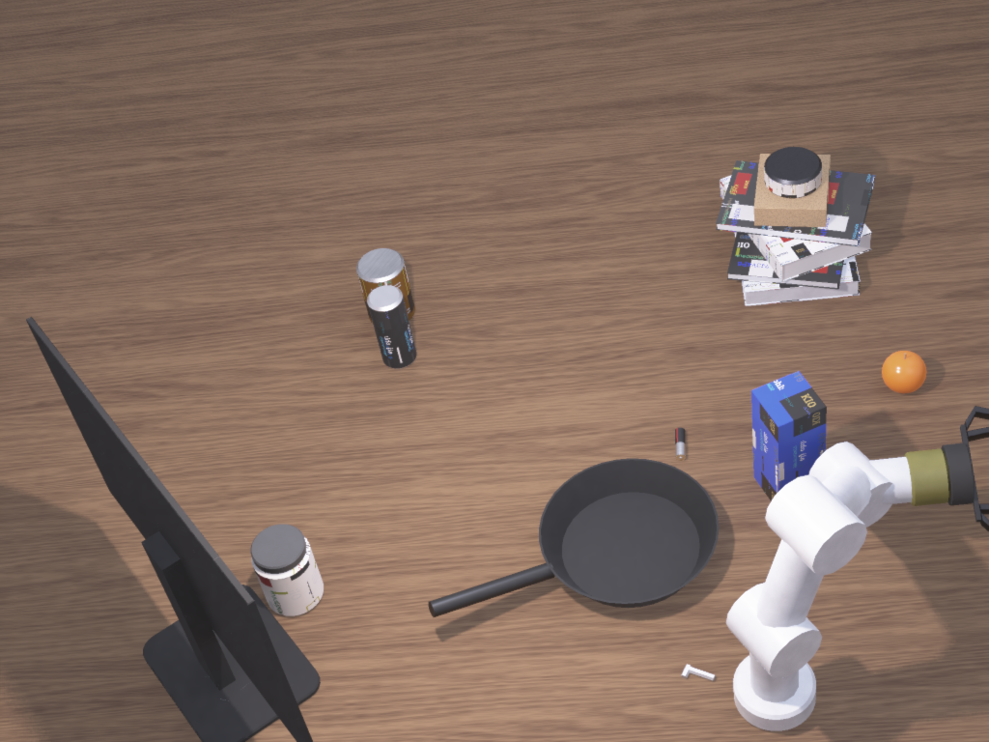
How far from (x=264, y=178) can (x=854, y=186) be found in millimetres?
1007

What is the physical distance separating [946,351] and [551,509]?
24.87 inches

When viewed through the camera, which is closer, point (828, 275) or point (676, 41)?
point (828, 275)

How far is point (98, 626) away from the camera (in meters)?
2.279

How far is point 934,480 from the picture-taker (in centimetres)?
208.4

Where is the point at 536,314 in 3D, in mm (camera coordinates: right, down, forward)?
(65, -87, 2569)

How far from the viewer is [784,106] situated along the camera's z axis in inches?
111.08

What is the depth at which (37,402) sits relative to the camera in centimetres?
258.4

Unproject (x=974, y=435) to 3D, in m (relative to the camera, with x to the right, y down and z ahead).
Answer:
(0.609, 0.082, 2.115)

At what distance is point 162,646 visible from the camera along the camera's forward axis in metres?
2.230

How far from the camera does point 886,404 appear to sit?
2.358 metres

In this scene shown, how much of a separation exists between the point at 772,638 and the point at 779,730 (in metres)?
0.178

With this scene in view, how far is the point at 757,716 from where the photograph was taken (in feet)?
6.625

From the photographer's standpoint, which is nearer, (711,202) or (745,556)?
(745,556)

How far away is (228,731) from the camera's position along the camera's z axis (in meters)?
2.127

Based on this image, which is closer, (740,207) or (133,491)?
(133,491)

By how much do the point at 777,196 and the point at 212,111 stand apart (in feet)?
3.603
